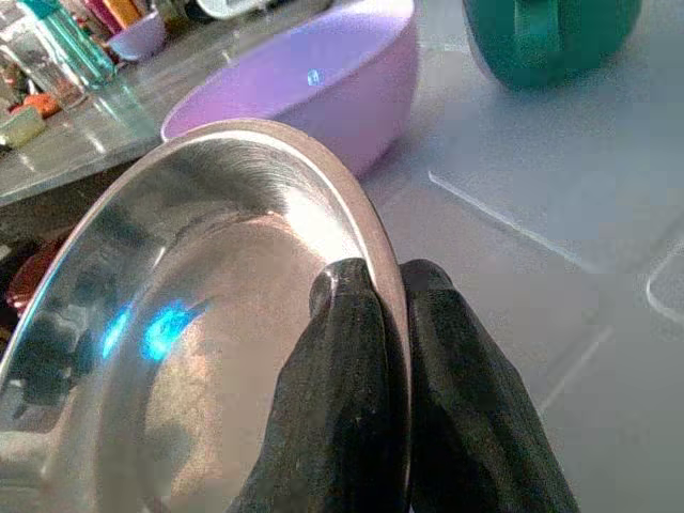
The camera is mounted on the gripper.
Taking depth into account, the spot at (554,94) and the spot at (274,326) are 17.1 cm apart.
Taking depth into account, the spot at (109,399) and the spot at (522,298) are 15.4 cm apart.
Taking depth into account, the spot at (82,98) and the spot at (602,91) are 98.7 cm apart.
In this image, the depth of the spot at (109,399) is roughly 16.6 cm.
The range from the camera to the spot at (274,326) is 13.4 cm.
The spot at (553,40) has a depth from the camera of 17.2 cm.
